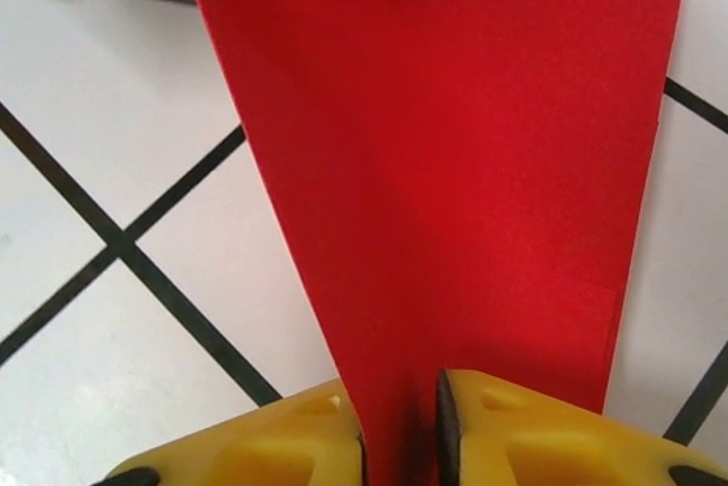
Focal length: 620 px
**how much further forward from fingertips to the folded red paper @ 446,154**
The folded red paper @ 446,154 is 1.6 inches ahead.

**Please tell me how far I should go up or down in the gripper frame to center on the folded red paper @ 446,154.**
Move 0.9 inches up.

